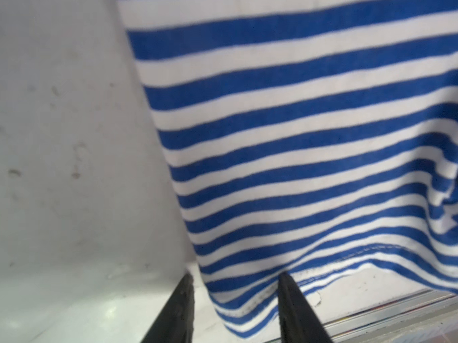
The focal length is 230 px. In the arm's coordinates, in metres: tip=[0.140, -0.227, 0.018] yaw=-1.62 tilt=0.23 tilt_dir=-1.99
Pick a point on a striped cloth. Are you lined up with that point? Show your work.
Striped cloth: pixel (357, 92)
Where the gripper would land: (237, 291)
Error right in the image ≈ 0.030 m
Error up in the image ≈ 0.077 m
Image right, in the arm's axes = (cos(yaw), sin(yaw)) = (cos(-1.62), sin(-1.62)) = (-0.049, -0.999)
Image up, in the arm's axes = (-sin(yaw), cos(yaw)) = (0.999, -0.049)
Move = error right × image right + error up × image up = 0.030 × (-0.049, -0.999) + 0.077 × (0.999, -0.049) = (0.075, -0.034) m
Target = tip + move = (0.140, -0.227) + (0.075, -0.034) = (0.215, -0.261) m
Distance to move = √(0.075² + (-0.034)²) = 0.082 m
Lined up (within 0.02 m)? 0.082 ≥ 0.02, so no
